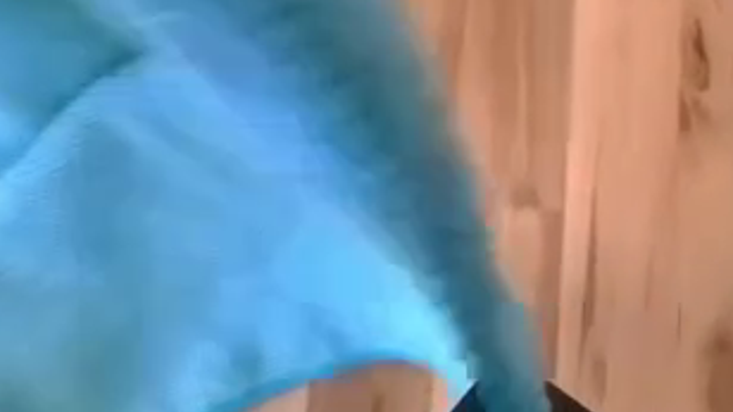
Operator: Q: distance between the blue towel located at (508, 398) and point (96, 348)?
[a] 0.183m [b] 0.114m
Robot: a
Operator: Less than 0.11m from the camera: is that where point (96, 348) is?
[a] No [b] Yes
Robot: a
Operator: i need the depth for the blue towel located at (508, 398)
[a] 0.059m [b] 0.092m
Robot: b
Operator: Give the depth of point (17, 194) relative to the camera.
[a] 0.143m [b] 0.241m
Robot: b
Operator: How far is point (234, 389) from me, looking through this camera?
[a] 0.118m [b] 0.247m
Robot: b
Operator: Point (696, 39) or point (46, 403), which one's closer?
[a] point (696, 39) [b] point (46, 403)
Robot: b
